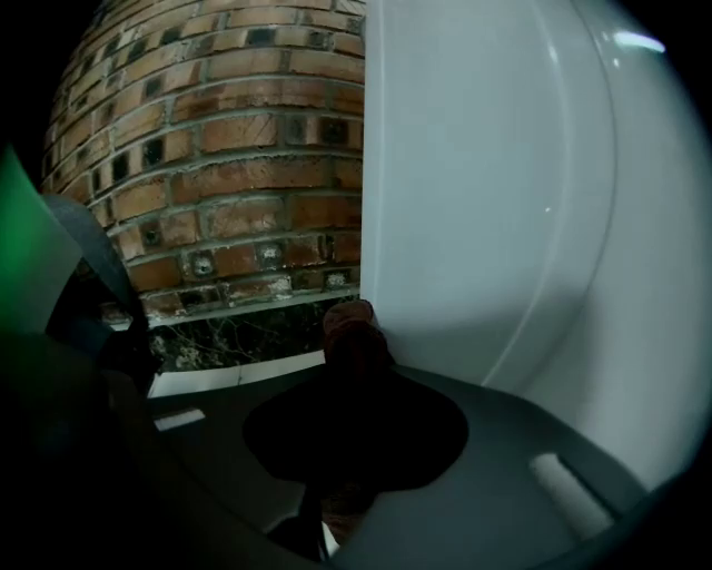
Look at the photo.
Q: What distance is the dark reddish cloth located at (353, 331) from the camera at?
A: Approx. 7.0 cm.
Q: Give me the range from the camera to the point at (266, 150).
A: Approx. 17.8 cm.
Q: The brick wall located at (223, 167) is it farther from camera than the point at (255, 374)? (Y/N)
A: N.
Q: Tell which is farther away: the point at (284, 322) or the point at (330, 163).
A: The point at (284, 322).
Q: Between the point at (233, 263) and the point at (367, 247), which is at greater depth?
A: The point at (233, 263).
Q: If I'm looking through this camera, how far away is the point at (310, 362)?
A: Approx. 30.1 cm.
